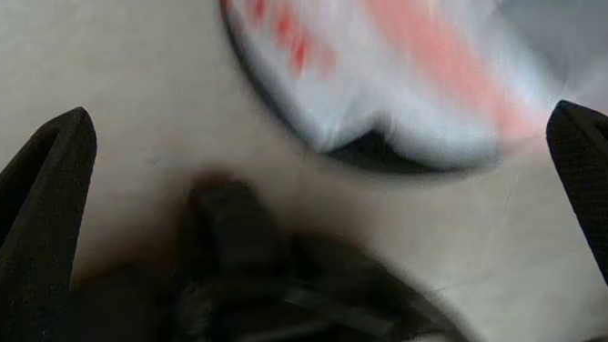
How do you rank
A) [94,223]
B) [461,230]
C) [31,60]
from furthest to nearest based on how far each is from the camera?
[461,230] > [94,223] > [31,60]

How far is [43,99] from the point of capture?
0.501 metres

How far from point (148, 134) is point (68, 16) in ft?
0.460

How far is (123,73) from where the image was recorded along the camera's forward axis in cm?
51.6

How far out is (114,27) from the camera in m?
0.487

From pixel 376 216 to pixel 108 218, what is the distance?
1.120ft

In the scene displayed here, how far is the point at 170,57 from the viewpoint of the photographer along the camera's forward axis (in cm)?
52.4

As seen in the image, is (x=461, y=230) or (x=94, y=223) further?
(x=461, y=230)

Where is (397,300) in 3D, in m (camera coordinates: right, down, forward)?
(0.075, 0.107, 0.497)

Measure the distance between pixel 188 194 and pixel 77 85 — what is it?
0.176 meters

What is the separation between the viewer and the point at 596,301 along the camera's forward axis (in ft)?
3.932

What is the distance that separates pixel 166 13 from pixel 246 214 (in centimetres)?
19.1

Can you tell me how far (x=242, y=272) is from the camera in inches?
20.14

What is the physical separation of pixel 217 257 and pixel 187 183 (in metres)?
0.129

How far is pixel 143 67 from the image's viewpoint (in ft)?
1.705

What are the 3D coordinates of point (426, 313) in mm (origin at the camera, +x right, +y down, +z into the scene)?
(100, 118, 499)

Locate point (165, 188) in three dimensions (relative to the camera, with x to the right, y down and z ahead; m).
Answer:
(-0.148, 0.019, 0.614)

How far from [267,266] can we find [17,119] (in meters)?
0.255

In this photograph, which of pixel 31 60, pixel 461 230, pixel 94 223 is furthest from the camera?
pixel 461 230

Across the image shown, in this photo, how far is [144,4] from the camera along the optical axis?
1.589ft

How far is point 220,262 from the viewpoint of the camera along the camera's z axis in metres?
0.515

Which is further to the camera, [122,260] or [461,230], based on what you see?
[461,230]

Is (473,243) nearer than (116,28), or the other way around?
(116,28)
